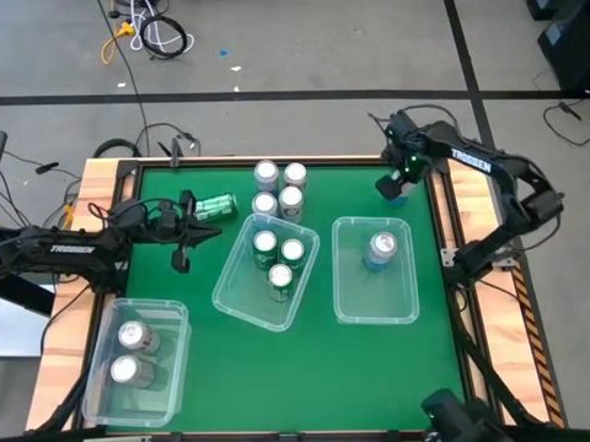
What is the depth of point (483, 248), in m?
0.856
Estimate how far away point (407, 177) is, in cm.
98.0
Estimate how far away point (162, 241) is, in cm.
88.2
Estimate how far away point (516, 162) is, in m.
0.696
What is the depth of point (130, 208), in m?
0.813
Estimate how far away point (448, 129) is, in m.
0.816
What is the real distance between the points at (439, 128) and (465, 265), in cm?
33.1
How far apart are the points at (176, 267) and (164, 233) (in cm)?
7.8
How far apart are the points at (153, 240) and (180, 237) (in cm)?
6.8
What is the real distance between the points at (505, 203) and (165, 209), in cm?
66.1
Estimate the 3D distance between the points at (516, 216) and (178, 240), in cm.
67.5
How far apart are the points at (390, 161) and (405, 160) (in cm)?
4.2
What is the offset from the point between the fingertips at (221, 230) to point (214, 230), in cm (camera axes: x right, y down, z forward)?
-1.6, 0.0, -0.7
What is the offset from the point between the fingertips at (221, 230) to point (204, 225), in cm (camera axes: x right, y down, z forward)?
-3.8, -1.1, -0.4
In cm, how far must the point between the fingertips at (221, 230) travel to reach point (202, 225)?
4.5
